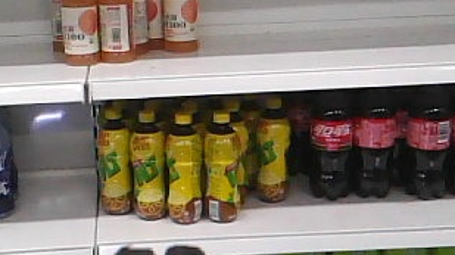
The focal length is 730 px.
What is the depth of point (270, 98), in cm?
119.3
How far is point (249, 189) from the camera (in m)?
1.209
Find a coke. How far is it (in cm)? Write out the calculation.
Location: (332, 123)
Edges: (310, 144), (350, 145)
Apparent size = √((350 - 310)² + (145 - 144)²) = 40 px
True size ≈ 6.3 cm
Distance = focal length · true size / apparent size = 730 · 6.3 / 40 = 115.0 cm
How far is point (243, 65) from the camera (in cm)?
106.4
